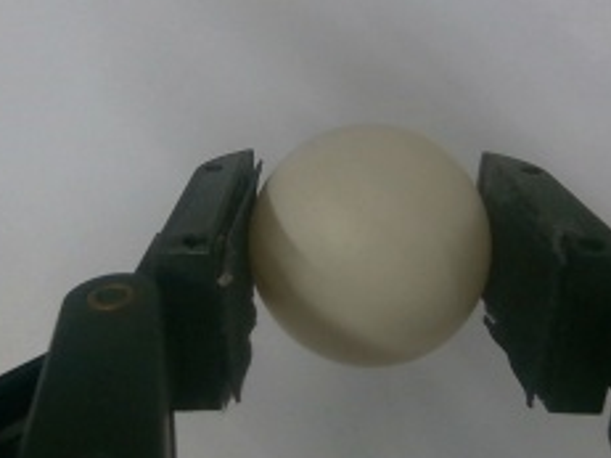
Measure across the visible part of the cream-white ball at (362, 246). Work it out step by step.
Actual size ≈ 3.7 cm
Edge pixels: (251, 261), (487, 231)
Size in pixels = √((487 − 251)² + (261 − 231)²) = 238 px
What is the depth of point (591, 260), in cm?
7.0
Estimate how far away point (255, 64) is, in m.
0.193
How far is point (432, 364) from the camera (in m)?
0.174
